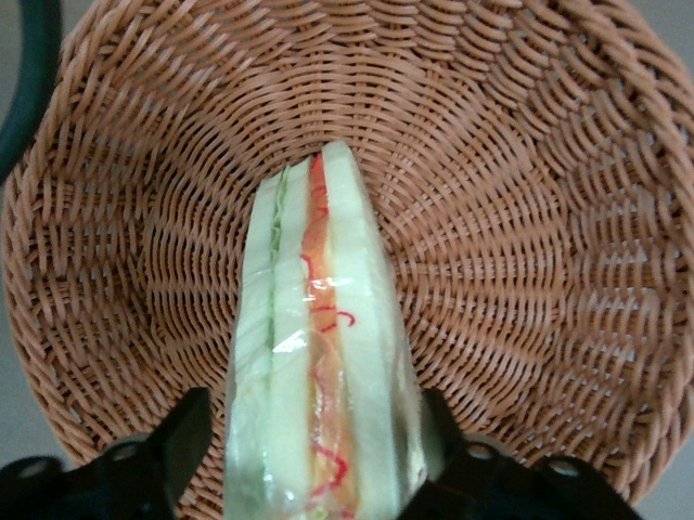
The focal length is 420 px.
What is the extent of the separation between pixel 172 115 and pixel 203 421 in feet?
0.472

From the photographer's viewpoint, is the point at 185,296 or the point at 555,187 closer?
the point at 555,187

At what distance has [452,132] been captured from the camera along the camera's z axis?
0.192 meters

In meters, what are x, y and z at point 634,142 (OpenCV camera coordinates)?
(0.105, -0.045, 0.154)

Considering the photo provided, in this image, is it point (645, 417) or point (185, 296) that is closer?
point (645, 417)

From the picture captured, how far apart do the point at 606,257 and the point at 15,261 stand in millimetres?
256

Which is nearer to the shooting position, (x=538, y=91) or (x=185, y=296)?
(x=538, y=91)

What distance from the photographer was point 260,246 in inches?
6.37

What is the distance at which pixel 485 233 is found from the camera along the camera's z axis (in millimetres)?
194

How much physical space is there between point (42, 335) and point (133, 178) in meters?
0.085

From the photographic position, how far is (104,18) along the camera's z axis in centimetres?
16.1

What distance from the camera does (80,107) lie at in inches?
6.94

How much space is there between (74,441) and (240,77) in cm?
18.8

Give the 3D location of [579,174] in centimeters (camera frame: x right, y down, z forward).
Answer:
(9.8, -3.9, 17.8)

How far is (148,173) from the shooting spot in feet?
0.699

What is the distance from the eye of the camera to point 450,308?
0.201m

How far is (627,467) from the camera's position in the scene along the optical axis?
0.159 m
